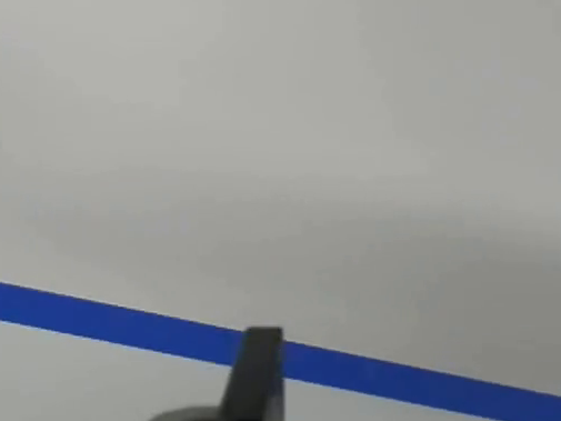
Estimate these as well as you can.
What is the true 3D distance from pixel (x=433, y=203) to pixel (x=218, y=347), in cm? Somewhere around 14.8 cm.
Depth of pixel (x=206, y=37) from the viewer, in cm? 40.7 cm.
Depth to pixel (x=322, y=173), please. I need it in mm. 426 mm or so.
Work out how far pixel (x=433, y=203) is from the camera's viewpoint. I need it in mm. Maybe 426 mm.
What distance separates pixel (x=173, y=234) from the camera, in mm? It's 444 mm away.
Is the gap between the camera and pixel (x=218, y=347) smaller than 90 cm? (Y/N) Y
